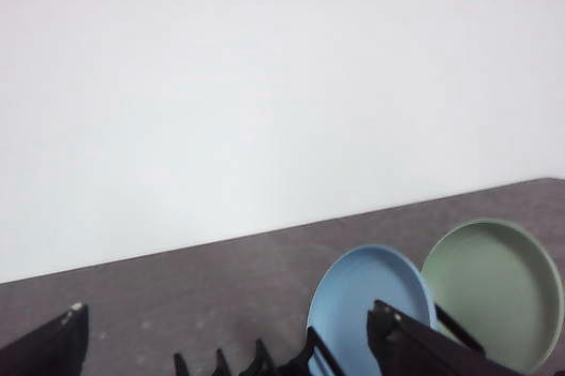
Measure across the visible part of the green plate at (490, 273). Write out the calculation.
Physical span ≈ 14.0 cm
Opposite edges: (464, 326), (545, 249)
Apparent span = √((545 − 464)² + (326 − 249)²) = 112 px
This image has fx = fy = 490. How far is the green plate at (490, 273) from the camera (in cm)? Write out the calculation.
Depth = focal length × physical span / apparent span = 490 × 14.0 / 112 = 61.2 cm
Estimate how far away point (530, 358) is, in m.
0.53
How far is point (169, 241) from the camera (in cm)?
91.7
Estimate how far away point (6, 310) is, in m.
0.79
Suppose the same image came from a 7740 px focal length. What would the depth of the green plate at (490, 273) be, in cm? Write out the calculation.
Depth = focal length × physical span / apparent span = 7740 × 14.0 / 112 = 967.5 cm
